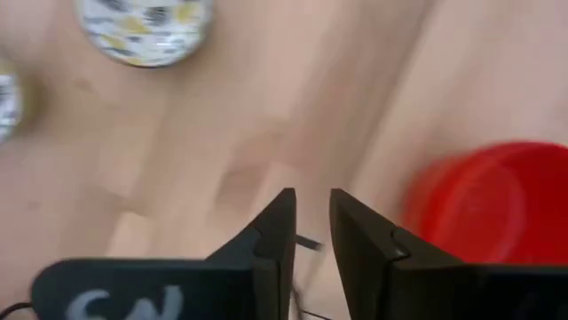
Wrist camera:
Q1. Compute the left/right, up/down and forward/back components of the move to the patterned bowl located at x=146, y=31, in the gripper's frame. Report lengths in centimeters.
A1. You'd move 15.7 cm to the left, 7.7 cm up and 24.2 cm forward.

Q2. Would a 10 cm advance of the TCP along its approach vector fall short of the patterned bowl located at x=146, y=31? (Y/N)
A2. Y

